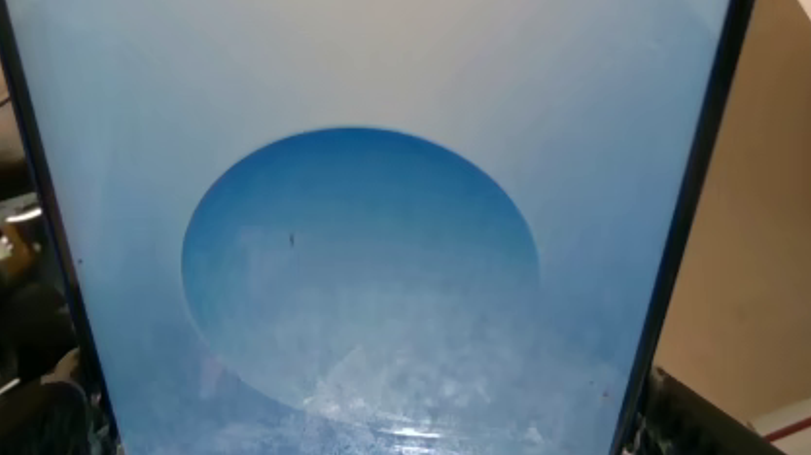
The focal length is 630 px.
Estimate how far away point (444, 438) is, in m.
0.093
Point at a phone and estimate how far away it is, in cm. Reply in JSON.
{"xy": [368, 45], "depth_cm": 6.8}
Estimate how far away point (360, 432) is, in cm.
9.3
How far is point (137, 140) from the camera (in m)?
0.074
